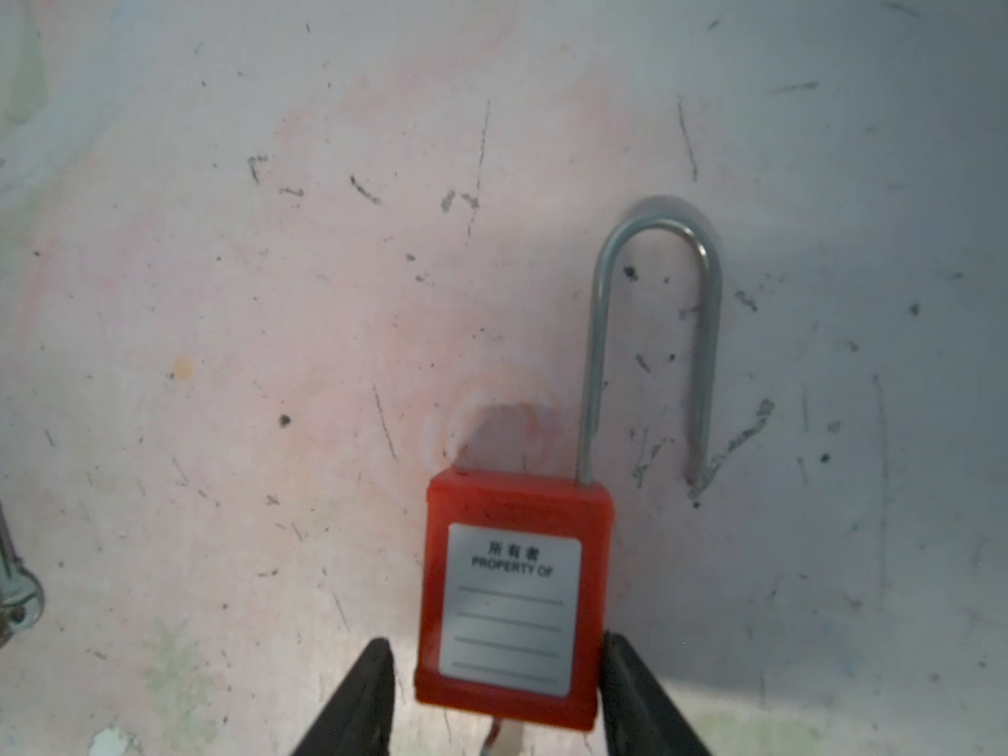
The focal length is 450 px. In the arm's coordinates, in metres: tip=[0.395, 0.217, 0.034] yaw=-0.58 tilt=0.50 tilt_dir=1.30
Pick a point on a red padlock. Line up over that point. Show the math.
Red padlock: at (510, 594)
Spot straight below the gripper: (485, 661)
Error right in the image ≈ 0.006 m
Error up in the image ≈ 0.015 m
Image right, in the arm's axes = (cos(yaw), sin(yaw)) = (cos(-0.58), sin(-0.58)) = (0.836, -0.548)
Image up, in the arm's axes = (-sin(yaw), cos(yaw)) = (0.548, 0.836)
Move = error right × image right + error up × image up = 0.006 × (0.836, -0.548) + 0.015 × (0.548, 0.836) = (0.013, 0.009) m
Goal = tip + move = (0.395, 0.217) + (0.013, 0.009) = (0.408, 0.226) m
Distance to move = √(0.013² + 0.009²) = 0.016 m
Lined up before moving (within 0.02 m)? 0.016 < 0.02, so yes
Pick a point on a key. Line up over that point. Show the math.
Key: at (497, 752)
Spot straight below the gripper: (485, 661)
Error right in the image ≈ 0.001 m
Error up in the image ≈ -0.032 m
Image right, in the arm's axes = (cos(yaw), sin(yaw)) = (cos(-0.58), sin(-0.58)) = (0.836, -0.548)
Image up, in the arm's axes = (-sin(yaw), cos(yaw)) = (0.548, 0.836)
Move = error right × image right + error up × image up = 0.001 × (0.836, -0.548) + (-0.032) × (0.548, 0.836) = (-0.017, -0.027) m
Goal = tip + move = (0.395, 0.217) + (-0.017, -0.027) = (0.378, 0.190) m
Distance to move = √((-0.017)² + (-0.027)²) = 0.032 m
Lined up before moving (within 0.02 m)? 0.032 ≥ 0.02, so no
